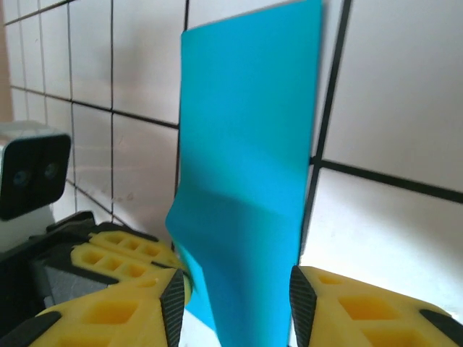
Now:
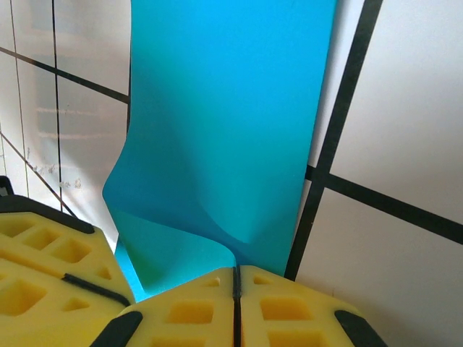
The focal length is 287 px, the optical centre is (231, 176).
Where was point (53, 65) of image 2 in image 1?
[109, 106]
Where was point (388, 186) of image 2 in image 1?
[356, 161]
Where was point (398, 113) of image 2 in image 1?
[356, 119]
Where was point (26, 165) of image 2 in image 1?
[76, 190]
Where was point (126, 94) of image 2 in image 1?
[177, 123]
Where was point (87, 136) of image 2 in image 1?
[140, 158]
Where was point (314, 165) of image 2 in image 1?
[314, 155]
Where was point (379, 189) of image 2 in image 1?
[352, 163]
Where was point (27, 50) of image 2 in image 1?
[83, 96]
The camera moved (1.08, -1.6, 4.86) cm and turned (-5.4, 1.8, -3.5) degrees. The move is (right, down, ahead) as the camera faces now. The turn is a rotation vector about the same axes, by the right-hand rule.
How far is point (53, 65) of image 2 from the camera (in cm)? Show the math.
In image 1: (109, 106)
Lens distortion: small
Without the rotation = (109, 106) rotated by (5.4, -1.8, 3.5) degrees = (100, 67)
Disparity in x = 100 - 53 = 47 px
Pixels from centre = 100 - 231 = -131 px
Depth = (focal length × move right - pixels from centre × move ahead) / disparity = (287 × 1.08 - (-131) × 4.86) / 47 = (309.96 - (-636.66)) / 47 = 946.62 / 47 = 20.1 cm
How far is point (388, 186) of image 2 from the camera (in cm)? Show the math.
In image 1: (356, 161)
Lens distortion: small
Without the rotation = (356, 161) rotated by (5.4, -1.8, 3.5) degrees = (348, 141)
Disparity in y = 141 - 186 = -45 px
Pixels from centre = 141 - 176 = -35 px
Depth = (focal length × move down - pixels from centre × move ahead) / disparity = (287 × (-1.6) - (-35) × 4.86) / (-45) = (-459.2 - (-170.1)) / (-45) = -289.1 / (-45) = 6.4 cm
